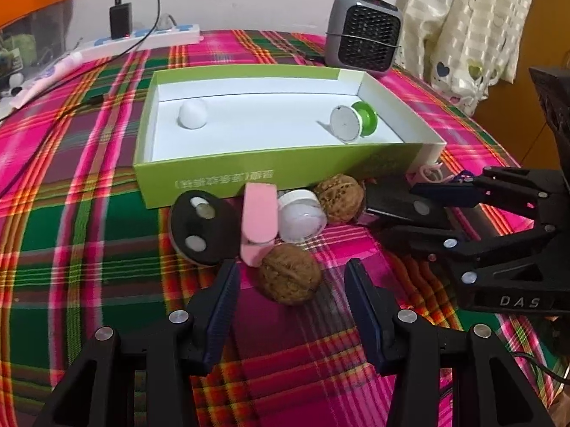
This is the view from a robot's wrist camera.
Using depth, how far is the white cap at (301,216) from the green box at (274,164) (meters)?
0.037 meters
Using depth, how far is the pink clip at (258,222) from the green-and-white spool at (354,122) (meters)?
0.135 meters
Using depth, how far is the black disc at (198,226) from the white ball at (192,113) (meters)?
0.111 meters
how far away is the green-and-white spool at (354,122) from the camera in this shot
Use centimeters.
21.5 centimeters
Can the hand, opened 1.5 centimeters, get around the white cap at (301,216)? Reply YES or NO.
NO
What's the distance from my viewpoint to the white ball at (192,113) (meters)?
0.191 meters
